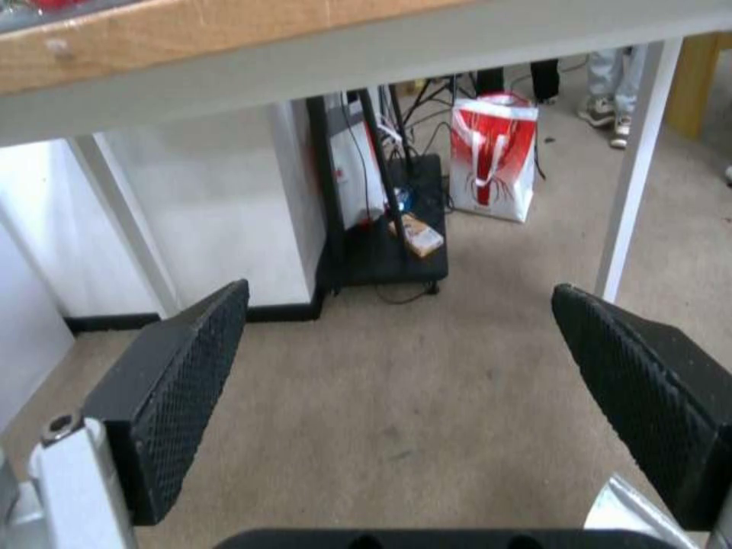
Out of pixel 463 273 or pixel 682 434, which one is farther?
pixel 463 273

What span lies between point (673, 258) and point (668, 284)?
0.11 m

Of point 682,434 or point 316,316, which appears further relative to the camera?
point 316,316

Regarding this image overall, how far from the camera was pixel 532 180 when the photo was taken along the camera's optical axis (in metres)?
1.45

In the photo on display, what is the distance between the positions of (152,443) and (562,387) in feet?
3.20

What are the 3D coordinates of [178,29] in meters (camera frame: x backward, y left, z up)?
(-0.178, 0.092, 0.090)

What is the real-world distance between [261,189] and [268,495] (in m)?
0.57

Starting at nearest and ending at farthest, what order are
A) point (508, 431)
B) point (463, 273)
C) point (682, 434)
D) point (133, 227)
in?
point (682, 434), point (508, 431), point (133, 227), point (463, 273)

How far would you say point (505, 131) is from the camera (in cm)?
124.0

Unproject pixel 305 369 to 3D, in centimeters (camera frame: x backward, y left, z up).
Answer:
(-104.4, 17.6, -19.8)

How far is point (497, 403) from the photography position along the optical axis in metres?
0.88

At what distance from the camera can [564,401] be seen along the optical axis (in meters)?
0.86

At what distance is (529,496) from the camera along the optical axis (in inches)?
28.66

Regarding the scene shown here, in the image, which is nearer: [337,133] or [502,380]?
[502,380]

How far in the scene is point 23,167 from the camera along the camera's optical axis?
1033 mm

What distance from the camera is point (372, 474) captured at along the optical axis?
0.81m

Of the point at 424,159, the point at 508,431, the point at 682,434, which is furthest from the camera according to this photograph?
the point at 424,159

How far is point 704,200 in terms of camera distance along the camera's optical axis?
1.27 meters

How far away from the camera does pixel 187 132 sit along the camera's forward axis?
92.8 centimetres

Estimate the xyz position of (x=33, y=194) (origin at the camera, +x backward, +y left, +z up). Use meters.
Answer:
(-1.073, 0.980, 0.180)

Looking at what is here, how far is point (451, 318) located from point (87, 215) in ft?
3.63

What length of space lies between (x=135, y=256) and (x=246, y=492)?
1.891 ft

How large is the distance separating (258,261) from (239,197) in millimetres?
161
